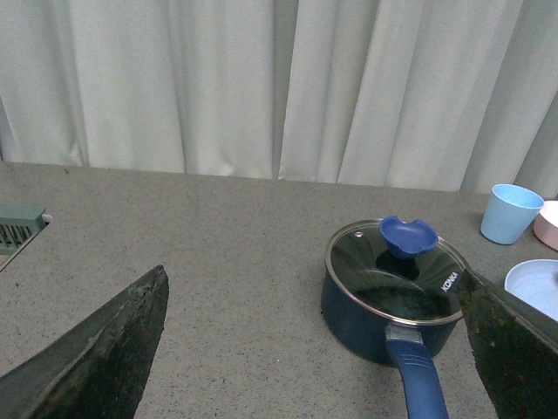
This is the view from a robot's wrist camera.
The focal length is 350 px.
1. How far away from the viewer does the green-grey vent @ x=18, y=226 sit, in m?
0.582 metres.
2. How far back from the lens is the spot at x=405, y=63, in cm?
58.6 centimetres.
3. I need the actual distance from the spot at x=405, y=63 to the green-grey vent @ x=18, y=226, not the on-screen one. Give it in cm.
71.1 centimetres.
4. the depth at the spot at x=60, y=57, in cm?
63.1 centimetres.
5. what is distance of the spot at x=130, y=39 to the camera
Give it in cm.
59.3 centimetres.
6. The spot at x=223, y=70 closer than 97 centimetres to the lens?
Yep.
